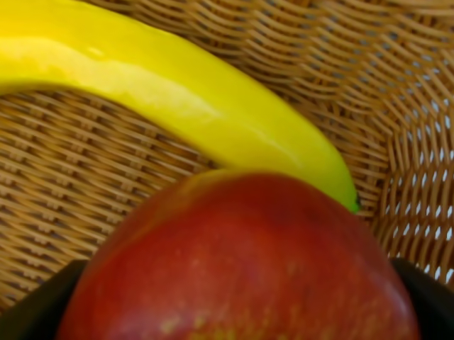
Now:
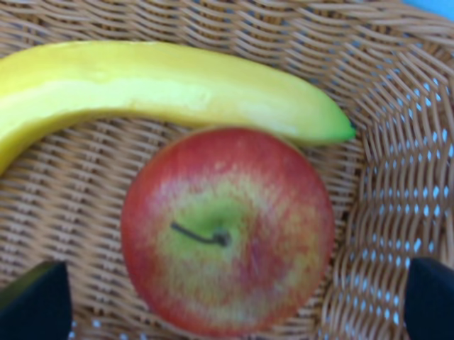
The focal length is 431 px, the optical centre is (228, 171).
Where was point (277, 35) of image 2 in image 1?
[303, 20]
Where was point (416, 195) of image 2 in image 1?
[449, 215]
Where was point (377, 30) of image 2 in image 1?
[421, 21]
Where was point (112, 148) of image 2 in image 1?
[104, 138]
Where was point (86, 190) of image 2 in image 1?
[71, 184]
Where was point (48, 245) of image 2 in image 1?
[24, 244]
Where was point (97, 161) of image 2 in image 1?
[86, 151]
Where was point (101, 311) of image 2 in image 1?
hidden
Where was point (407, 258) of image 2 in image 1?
hidden
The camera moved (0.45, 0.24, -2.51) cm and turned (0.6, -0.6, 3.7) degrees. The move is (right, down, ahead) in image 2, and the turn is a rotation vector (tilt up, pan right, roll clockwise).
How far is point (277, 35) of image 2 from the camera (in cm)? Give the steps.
Same point in image 1: (303, 20)
Lens distortion: small
Corrected for the turn = (303, 20) rotated by (-0.6, 0.6, -3.7) degrees = (298, 20)
Shift in x = 298 - 277 = 21 px
Pixels from centre = 298 - 228 = 70 px
Depth = (focal length · move right - pixels from centre · move ahead) / shift = (431 · 0.45 - 70 · (-2.51)) / 21 = (193.95 - (-175.7)) / 21 = 369.65 / 21 = 17.6 cm
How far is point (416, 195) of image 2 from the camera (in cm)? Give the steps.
Same point in image 1: (449, 215)
Lens distortion: small
Corrected for the turn = (449, 215) rotated by (-0.6, 0.6, -3.7) degrees = (457, 205)
Shift in x = 457 - 416 = 41 px
Pixels from centre = 457 - 228 = 229 px
Depth = (focal length · move right - pixels from centre · move ahead) / shift = (431 · 0.45 - 229 · (-2.51)) / 41 = (193.95 - (-574.79)) / 41 = 768.74 / 41 = 18.7 cm
